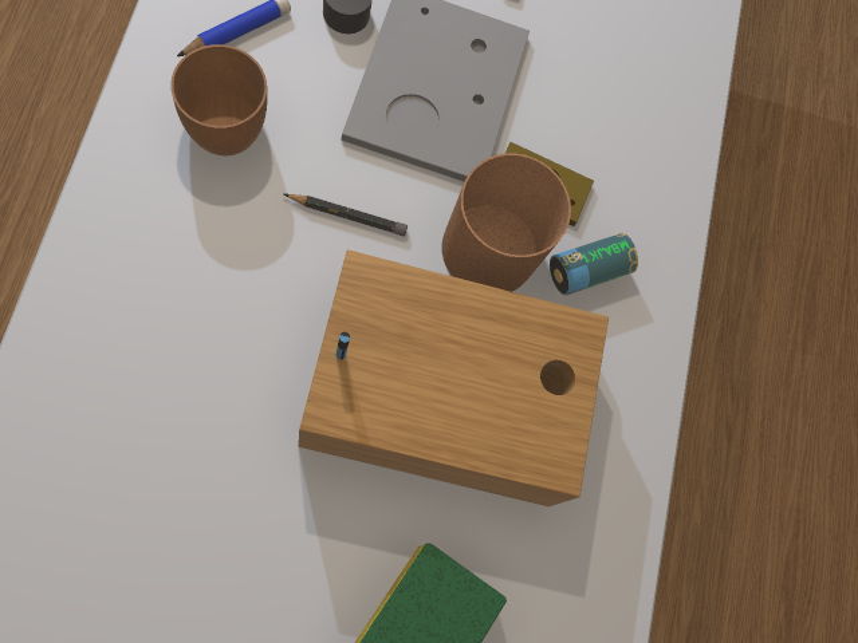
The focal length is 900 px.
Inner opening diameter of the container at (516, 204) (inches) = 3.0
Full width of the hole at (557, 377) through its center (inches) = 1.0
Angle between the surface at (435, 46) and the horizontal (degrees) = 0
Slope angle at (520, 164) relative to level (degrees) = 89
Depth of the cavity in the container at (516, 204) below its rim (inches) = 3.4
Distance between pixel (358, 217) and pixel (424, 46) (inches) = 6.5
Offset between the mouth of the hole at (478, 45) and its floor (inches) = 0.3
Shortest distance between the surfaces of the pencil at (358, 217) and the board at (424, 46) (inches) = 2.1
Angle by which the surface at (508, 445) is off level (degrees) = 0
